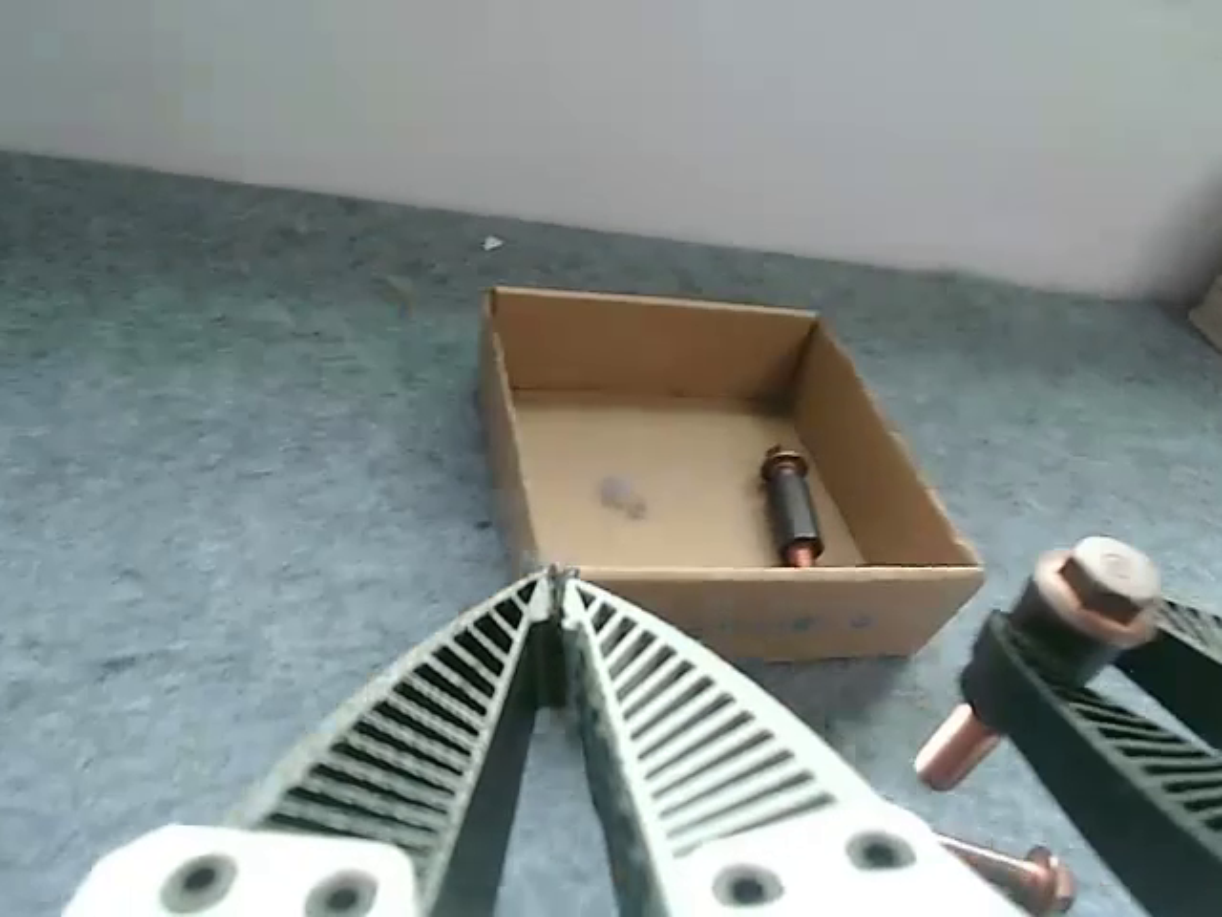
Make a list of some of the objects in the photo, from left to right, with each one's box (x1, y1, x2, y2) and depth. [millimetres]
- cardboard box: [481, 288, 983, 661], 375 mm
- black copper cylinder: [760, 445, 823, 567], 343 mm
- cardboard box: [1190, 277, 1222, 352], 594 mm

